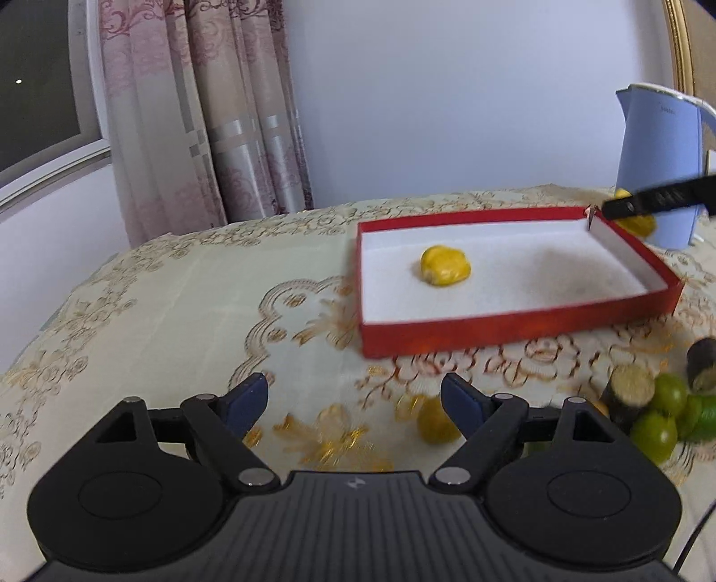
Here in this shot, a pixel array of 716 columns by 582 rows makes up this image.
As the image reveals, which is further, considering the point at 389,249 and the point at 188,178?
the point at 188,178

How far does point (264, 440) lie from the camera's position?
0.192 meters

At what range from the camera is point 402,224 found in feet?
1.223

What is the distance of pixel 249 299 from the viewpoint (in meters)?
0.336

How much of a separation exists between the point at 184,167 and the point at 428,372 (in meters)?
0.729

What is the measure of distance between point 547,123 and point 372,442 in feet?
3.442

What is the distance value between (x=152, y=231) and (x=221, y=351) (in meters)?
0.604

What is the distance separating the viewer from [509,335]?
0.739ft

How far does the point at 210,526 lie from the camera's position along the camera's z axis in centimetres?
4.4

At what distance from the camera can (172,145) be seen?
63.3cm

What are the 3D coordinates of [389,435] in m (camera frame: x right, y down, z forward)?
(0.020, 0.082, 0.187)

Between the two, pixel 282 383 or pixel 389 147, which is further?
pixel 389 147

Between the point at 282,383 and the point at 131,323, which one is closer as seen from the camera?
the point at 282,383

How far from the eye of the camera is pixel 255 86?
812 mm

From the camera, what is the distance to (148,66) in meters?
0.500

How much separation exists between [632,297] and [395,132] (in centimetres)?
99.6

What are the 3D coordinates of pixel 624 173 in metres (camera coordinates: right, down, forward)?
(0.393, -0.181, 0.347)
